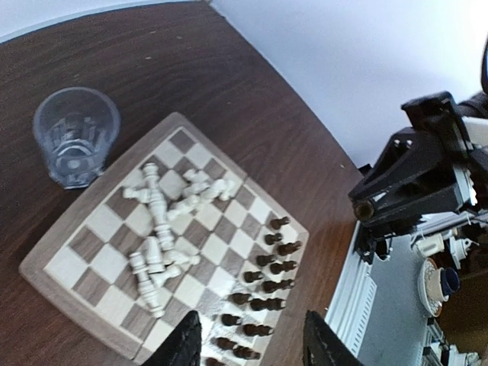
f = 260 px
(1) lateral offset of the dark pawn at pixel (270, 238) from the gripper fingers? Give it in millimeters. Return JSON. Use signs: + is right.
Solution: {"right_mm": 23}
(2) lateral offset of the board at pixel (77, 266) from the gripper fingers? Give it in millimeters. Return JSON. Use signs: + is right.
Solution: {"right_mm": -171}
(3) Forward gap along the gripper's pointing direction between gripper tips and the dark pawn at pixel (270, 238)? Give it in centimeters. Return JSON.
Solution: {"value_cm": 23.0}
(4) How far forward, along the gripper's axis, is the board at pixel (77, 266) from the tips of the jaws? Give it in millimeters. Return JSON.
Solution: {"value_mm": 91}
